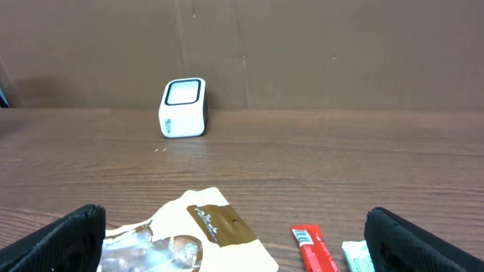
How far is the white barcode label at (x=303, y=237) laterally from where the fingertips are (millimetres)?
Roughly 73 millimetres right for the white barcode label at (x=303, y=237).
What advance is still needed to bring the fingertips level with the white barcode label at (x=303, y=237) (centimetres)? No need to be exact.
15 centimetres along the approach axis.
